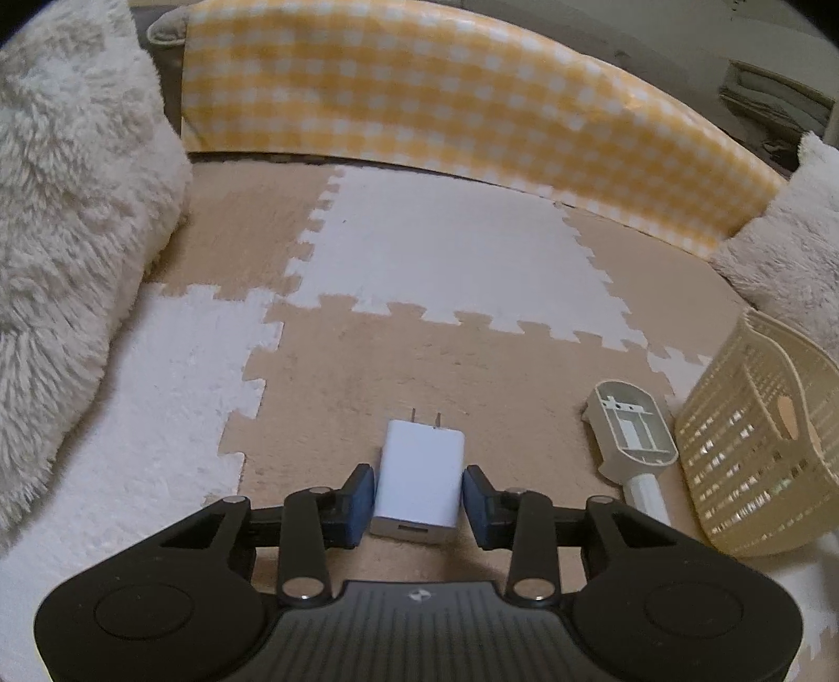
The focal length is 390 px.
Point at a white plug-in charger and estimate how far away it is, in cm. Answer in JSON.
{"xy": [420, 478], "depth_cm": 14.5}
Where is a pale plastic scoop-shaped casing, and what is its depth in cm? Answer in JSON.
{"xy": [632, 436], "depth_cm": 20.5}
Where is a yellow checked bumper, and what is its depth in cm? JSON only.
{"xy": [446, 105], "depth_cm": 37.4}
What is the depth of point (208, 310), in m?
0.227
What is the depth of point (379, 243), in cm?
31.4
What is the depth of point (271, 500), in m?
0.160
